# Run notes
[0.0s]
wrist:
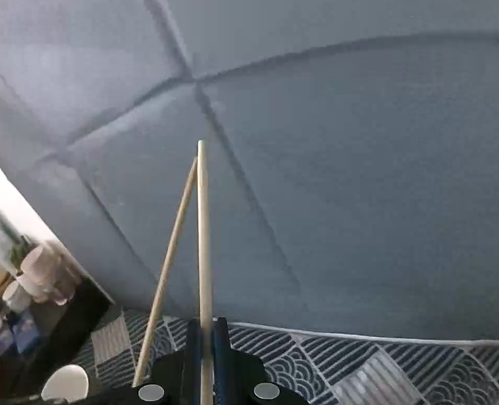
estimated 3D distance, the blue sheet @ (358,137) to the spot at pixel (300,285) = 17.4 cm
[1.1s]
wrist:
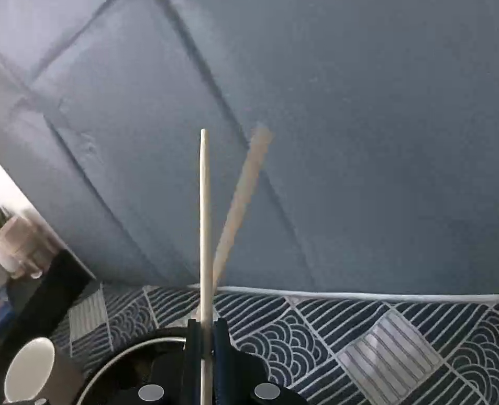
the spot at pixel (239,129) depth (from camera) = 22.2 cm
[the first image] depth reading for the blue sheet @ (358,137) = 19.2 cm
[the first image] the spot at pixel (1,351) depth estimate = 41.7 cm
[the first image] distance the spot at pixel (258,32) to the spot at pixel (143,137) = 13.1 cm
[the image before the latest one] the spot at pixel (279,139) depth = 21.4 cm
